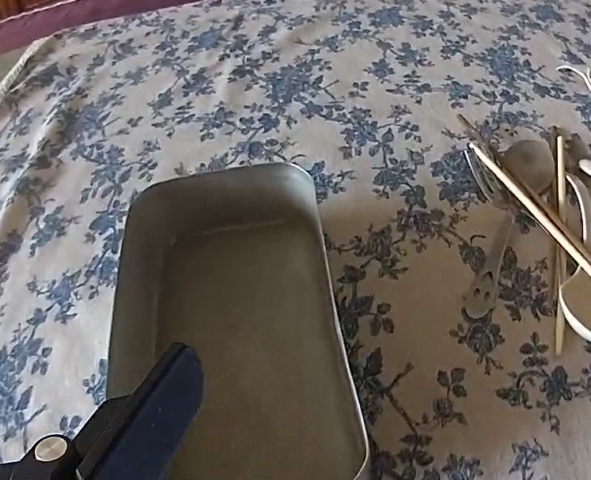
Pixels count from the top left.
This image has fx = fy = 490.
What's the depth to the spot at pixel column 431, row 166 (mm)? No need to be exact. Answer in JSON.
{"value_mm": 374}
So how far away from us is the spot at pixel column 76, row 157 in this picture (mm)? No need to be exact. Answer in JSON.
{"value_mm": 443}
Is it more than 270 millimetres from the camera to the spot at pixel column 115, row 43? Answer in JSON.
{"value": true}
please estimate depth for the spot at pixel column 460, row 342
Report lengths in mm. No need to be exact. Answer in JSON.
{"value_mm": 271}
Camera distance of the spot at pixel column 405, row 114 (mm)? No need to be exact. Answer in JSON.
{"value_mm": 423}
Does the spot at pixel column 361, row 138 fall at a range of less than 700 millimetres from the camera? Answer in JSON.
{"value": true}
